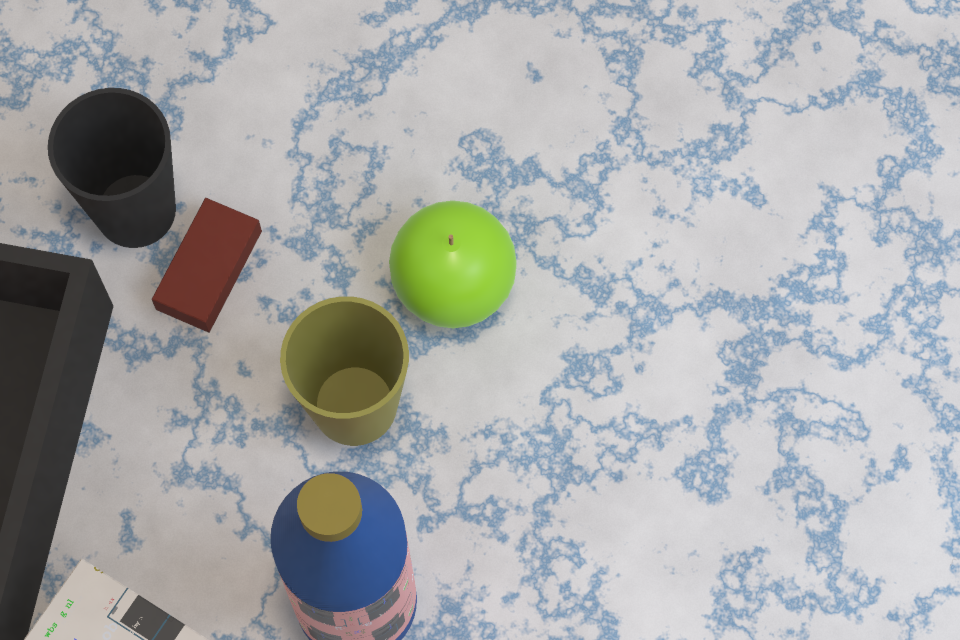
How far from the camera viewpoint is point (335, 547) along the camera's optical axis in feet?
3.785

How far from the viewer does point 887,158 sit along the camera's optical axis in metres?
1.410

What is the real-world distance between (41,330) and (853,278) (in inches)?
18.34

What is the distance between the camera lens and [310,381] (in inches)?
52.86

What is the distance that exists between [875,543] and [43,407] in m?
0.460

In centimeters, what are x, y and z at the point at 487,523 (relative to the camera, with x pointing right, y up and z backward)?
(0.4, -11.3, -134.1)

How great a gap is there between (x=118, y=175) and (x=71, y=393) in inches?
5.85

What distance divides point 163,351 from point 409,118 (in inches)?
7.88

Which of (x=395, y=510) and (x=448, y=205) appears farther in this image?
(x=448, y=205)

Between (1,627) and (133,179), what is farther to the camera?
(133,179)

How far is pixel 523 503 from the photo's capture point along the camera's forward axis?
4.412 ft

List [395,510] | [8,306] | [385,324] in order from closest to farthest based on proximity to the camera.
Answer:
1. [395,510]
2. [385,324]
3. [8,306]

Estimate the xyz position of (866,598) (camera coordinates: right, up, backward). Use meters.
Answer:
(0.212, -0.153, -1.324)

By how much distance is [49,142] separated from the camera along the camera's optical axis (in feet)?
4.317

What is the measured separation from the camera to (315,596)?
1181mm

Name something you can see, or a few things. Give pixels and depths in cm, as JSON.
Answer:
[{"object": "block", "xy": [207, 265], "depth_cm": 137.4}]

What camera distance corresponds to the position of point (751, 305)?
4.532ft

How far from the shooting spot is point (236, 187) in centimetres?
141.0
